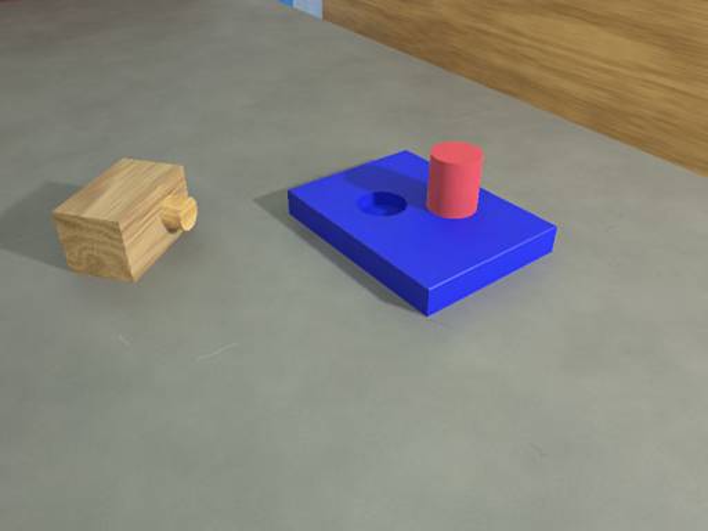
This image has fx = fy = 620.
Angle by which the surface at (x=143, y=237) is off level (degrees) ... 90
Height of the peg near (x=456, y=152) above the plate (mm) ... 31
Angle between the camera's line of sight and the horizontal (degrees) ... 35
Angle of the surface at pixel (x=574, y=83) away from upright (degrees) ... 0
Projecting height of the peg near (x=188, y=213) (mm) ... 11
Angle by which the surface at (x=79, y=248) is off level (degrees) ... 90
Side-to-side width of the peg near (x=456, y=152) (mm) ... 27
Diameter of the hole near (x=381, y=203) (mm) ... 27
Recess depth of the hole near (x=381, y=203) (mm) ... 8
